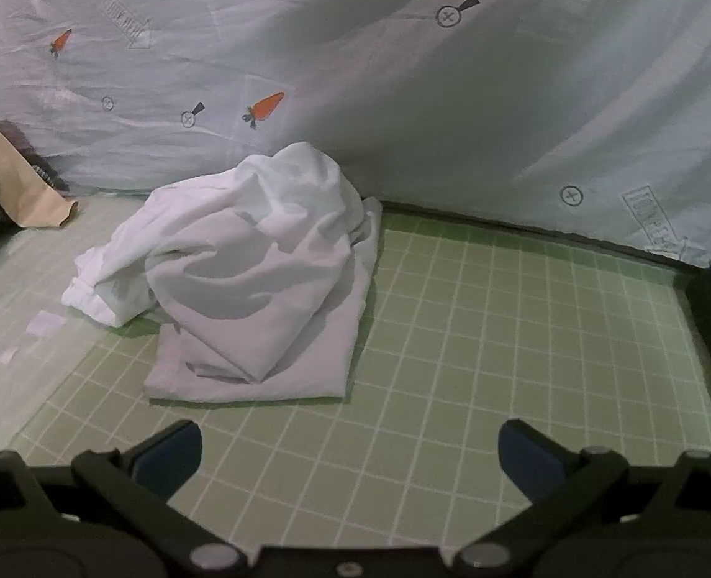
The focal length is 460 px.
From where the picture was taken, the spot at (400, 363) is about 45.8 centimetres away.
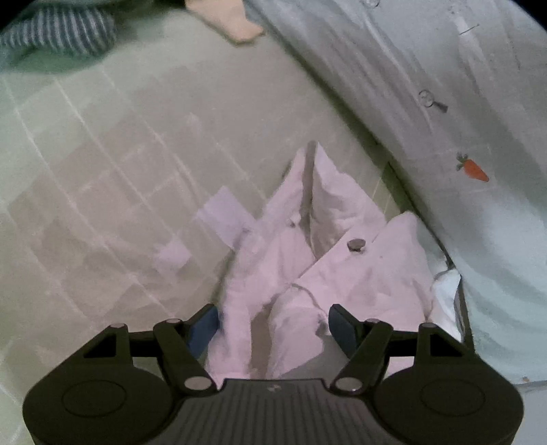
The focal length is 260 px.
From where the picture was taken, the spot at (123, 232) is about 16.2 centimetres away.
